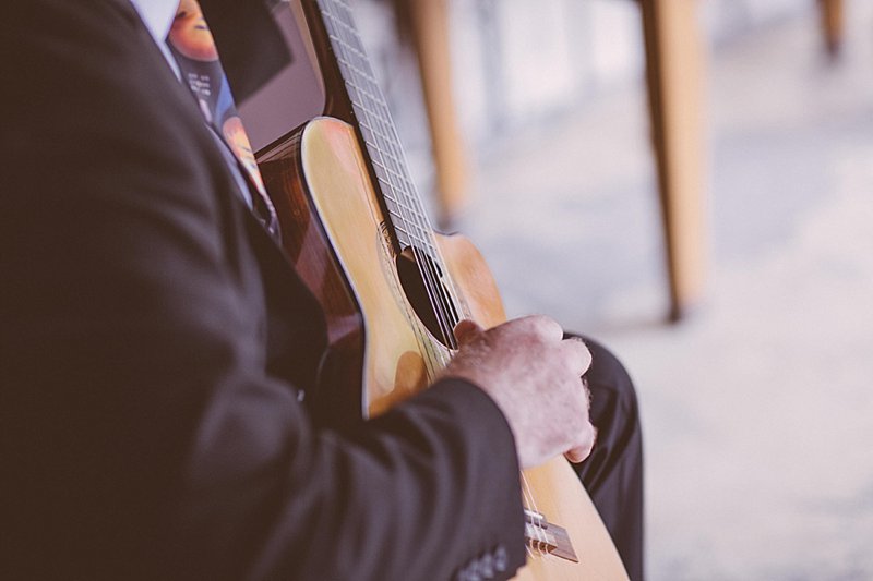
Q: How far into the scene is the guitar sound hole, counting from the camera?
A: 45.4 inches.
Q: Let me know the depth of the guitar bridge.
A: 45.0 inches.
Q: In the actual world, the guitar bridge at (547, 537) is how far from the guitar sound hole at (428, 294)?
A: 9.7 inches.
